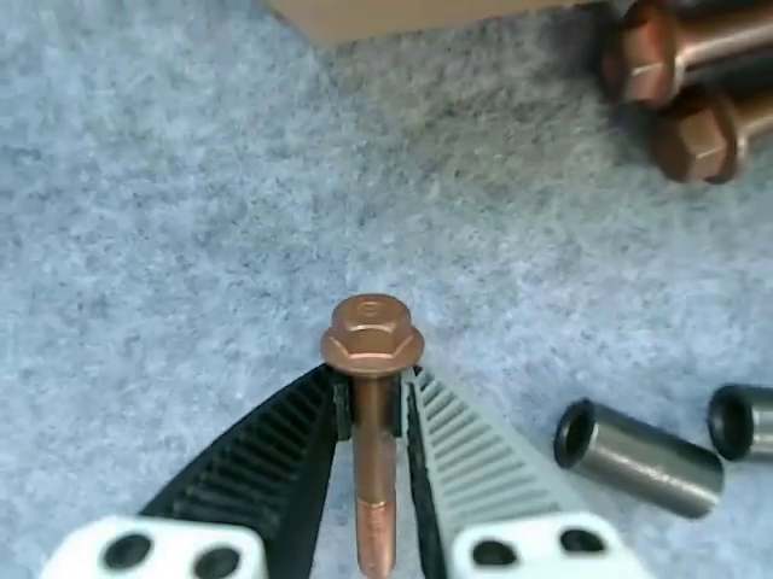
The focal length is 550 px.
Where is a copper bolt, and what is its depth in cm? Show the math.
Location: (647, 59)
Endpoints: (604, 53), (742, 53)
Span in the image = 742 − 604 = 138 px
Actual span ≈ 2.3 cm
Depth = focal length × actual span ÷ span in the image = 550 × 2.3 ÷ 138 = 9.2 cm
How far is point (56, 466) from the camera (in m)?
0.138
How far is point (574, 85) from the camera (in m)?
0.107
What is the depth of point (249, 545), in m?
0.070
